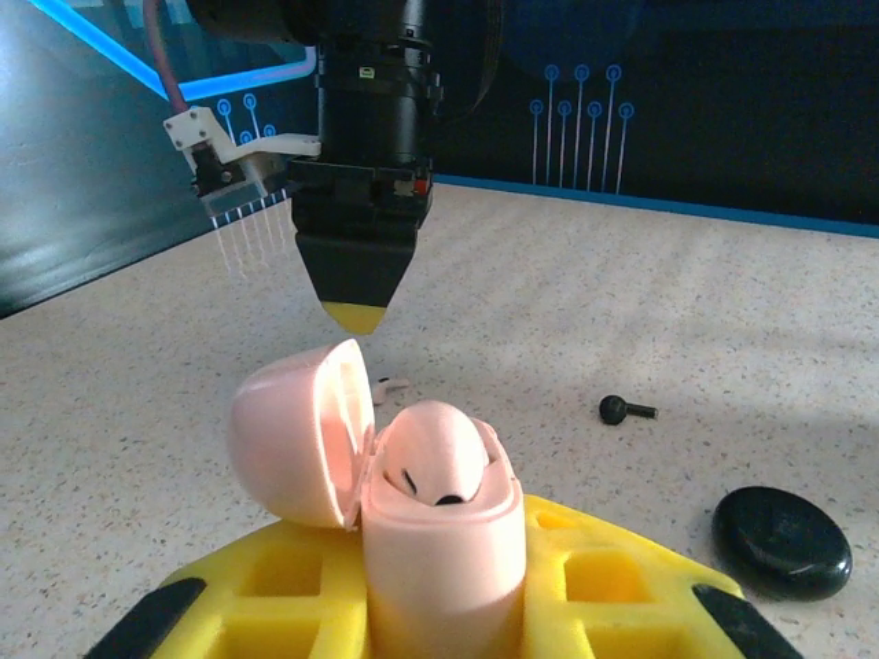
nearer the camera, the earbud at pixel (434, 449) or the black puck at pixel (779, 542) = the earbud
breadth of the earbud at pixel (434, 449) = 1.3 cm
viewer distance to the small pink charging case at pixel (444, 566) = 5.7 cm
